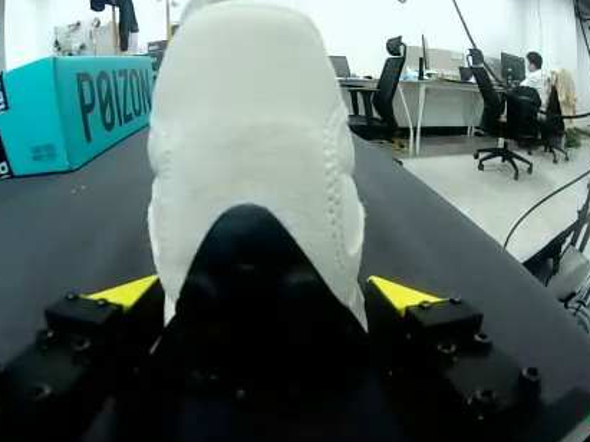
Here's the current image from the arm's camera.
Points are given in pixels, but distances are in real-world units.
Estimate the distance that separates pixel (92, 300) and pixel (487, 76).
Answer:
Pixel (92, 300) and pixel (487, 76) sit about 2755 mm from each other.
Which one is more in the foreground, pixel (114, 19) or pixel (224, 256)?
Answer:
Looking at pixel (114, 19) and pixel (224, 256), what sits nearer the lens is pixel (224, 256).
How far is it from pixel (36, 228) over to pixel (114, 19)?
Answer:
Straight-line distance, pixel (36, 228) to pixel (114, 19): 2752 mm.
